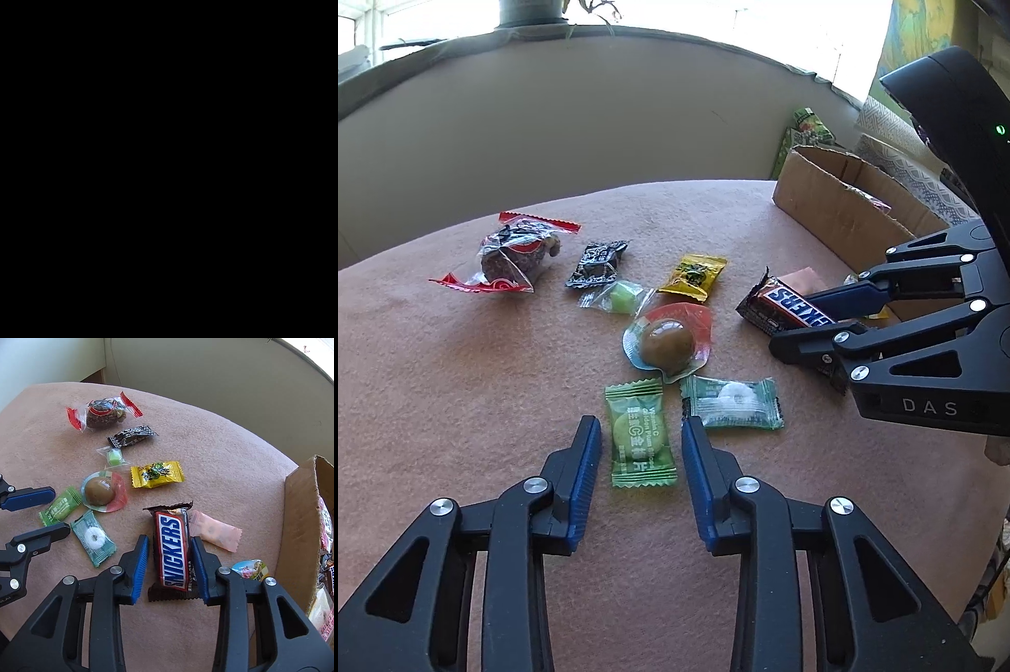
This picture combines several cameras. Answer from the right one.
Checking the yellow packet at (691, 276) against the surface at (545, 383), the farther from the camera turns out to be the yellow packet at (691, 276).
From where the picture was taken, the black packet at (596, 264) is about 17 centimetres away.
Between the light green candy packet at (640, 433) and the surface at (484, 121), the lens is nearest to the light green candy packet at (640, 433).
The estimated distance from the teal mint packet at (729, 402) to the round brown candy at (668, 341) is 4 centimetres.
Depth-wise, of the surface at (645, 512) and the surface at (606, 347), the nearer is the surface at (645, 512).
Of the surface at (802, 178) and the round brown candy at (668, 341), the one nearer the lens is the round brown candy at (668, 341).
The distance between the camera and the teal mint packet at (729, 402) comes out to 13 centimetres.
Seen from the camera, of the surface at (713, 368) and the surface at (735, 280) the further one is the surface at (735, 280).
